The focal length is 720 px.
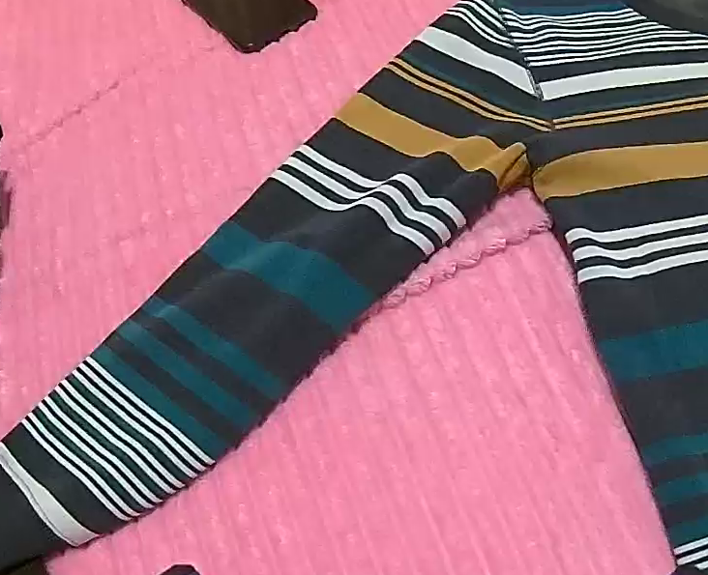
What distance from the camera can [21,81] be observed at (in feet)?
1.924

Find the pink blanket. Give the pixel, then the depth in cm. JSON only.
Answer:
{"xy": [431, 517], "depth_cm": 35.0}

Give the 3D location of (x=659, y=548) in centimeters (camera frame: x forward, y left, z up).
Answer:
(32.1, -15.5, -13.1)

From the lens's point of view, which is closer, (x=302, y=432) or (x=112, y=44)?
(x=302, y=432)

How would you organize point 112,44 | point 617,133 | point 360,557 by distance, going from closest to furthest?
point 360,557 → point 617,133 → point 112,44

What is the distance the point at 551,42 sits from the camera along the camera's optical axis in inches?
19.97

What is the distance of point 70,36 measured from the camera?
605 mm

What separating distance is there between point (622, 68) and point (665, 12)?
0.299 ft

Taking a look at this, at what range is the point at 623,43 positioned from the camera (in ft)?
1.640

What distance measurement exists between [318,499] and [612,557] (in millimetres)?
157

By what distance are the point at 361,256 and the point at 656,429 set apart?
193mm

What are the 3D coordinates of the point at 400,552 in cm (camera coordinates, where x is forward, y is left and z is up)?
(34.3, -2.2, -13.4)

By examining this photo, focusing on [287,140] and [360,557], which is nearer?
[360,557]

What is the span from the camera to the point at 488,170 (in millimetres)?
435

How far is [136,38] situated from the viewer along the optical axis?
0.588m

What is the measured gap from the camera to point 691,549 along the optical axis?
313 mm

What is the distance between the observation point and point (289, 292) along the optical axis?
0.408 meters

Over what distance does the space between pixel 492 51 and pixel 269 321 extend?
0.873ft
